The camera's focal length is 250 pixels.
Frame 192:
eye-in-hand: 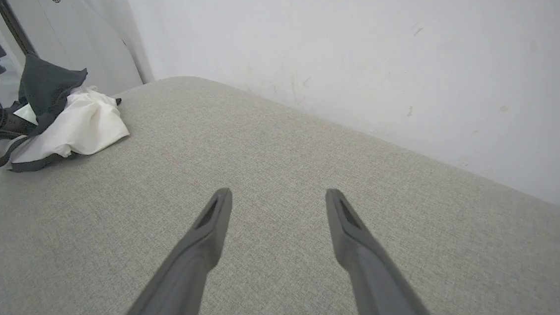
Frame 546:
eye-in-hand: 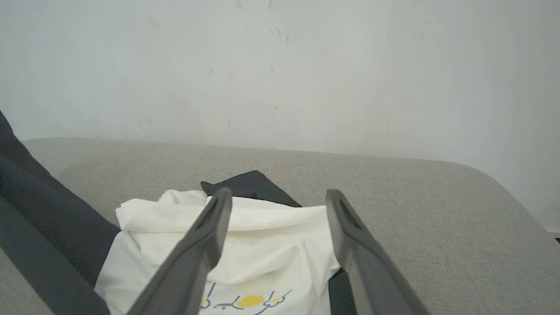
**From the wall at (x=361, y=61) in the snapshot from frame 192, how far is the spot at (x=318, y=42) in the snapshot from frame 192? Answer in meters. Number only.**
0.096

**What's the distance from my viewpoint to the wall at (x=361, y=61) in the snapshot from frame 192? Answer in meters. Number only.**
0.456

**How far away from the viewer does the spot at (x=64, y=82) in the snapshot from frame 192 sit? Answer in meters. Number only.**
0.334

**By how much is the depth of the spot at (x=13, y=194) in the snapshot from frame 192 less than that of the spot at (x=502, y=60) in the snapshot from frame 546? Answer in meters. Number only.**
0.212

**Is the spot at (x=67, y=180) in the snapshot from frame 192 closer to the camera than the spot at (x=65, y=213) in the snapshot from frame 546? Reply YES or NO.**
NO

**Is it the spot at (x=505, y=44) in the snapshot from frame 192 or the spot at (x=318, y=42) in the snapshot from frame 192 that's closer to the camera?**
spot at (x=505, y=44) in the snapshot from frame 192

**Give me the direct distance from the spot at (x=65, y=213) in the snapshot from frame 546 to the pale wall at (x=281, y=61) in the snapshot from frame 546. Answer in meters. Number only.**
0.465

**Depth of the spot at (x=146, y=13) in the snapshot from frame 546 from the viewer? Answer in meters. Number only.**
0.529

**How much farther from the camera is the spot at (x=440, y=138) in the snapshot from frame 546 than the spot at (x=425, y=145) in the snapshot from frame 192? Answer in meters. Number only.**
0.139

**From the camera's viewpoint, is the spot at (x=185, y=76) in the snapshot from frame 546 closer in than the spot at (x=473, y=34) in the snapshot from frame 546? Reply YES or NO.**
NO

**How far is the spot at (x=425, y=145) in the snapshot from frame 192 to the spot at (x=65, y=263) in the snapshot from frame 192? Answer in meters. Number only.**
0.534

